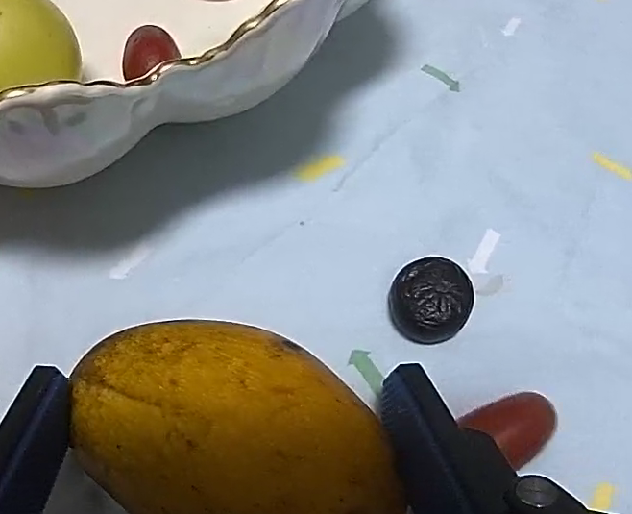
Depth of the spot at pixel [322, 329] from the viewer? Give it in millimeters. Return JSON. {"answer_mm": 146}
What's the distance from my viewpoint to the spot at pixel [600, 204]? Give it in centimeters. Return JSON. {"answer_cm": 17.1}
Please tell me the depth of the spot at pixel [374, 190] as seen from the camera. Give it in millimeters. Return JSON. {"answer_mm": 171}
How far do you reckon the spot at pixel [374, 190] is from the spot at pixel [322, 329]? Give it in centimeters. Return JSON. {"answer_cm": 4.7}
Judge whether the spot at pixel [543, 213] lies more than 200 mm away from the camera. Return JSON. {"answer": false}
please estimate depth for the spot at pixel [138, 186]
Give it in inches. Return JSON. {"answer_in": 6.6}
